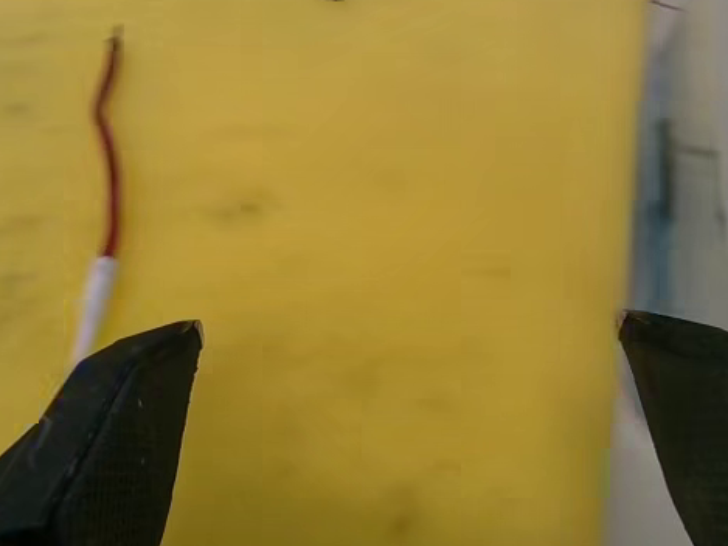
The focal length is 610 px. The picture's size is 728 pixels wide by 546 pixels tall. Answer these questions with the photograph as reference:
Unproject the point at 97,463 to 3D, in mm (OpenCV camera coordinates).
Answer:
(-28, 20, 64)

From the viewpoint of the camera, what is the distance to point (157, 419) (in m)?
0.081

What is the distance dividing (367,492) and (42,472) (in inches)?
2.32

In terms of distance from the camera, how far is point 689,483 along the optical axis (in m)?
0.082

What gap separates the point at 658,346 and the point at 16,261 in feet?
0.404

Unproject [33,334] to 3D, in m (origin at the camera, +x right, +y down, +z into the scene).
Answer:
(-0.065, 0.012, 0.118)

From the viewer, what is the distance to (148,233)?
0.134 metres

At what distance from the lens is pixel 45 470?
61 millimetres

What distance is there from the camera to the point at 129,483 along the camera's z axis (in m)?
0.071

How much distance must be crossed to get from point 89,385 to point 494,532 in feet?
0.238

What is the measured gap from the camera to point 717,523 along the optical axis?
0.249ft

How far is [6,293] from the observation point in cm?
12.2

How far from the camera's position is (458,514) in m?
0.107

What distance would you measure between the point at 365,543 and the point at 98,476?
0.170ft

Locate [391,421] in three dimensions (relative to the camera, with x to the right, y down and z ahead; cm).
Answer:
(0.5, 2.8, 11.4)

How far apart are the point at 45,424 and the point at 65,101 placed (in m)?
0.116

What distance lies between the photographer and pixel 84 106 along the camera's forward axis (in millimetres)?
156

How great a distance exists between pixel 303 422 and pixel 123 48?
0.125 m
